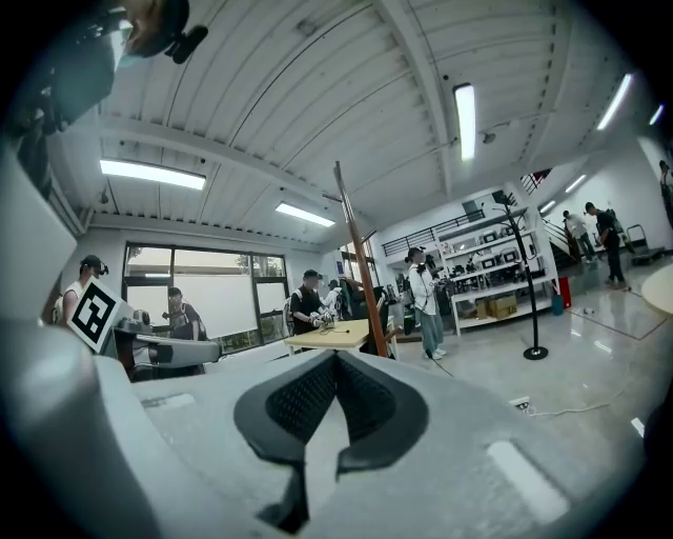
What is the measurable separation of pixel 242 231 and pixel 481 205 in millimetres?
9339

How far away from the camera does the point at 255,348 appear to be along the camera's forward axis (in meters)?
2.955

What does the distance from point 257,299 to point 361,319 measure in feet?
7.935

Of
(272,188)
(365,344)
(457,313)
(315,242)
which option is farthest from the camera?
(315,242)

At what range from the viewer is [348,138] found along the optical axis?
5.085 feet

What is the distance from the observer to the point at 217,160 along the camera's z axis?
1211 millimetres

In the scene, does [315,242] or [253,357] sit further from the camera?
[315,242]

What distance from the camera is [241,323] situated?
3023mm

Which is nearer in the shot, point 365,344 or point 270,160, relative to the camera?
point 365,344

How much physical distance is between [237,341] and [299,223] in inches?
112.93

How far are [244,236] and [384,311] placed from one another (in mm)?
3128

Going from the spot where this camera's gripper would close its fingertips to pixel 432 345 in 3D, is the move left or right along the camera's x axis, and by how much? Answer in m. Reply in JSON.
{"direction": "right", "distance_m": 1.267}

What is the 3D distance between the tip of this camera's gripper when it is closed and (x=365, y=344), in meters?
1.339

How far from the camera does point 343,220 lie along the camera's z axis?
363.5cm

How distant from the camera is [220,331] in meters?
2.677

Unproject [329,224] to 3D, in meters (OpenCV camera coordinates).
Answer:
(-0.159, -0.901, 2.924)

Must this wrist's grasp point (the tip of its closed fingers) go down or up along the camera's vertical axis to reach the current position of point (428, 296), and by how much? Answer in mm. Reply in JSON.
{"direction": "down", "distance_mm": 257}

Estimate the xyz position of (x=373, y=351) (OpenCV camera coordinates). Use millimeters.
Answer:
(303, 666, 1250)

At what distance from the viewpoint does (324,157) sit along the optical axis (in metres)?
1.784

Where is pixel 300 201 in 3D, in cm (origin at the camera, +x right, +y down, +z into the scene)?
(-66.7, -124.9, 262.3)

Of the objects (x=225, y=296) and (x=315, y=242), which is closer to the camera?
(x=225, y=296)

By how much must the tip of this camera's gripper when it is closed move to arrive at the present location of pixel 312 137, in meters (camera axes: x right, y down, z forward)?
(-0.276, -1.569, 1.351)

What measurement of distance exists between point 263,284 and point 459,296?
4116mm

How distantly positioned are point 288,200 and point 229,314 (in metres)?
2.570

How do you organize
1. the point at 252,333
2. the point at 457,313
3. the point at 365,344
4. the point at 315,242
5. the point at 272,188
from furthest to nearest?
the point at 315,242 > the point at 252,333 > the point at 457,313 > the point at 272,188 > the point at 365,344

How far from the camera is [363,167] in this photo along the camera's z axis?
209.6 centimetres

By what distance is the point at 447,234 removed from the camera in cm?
251.0
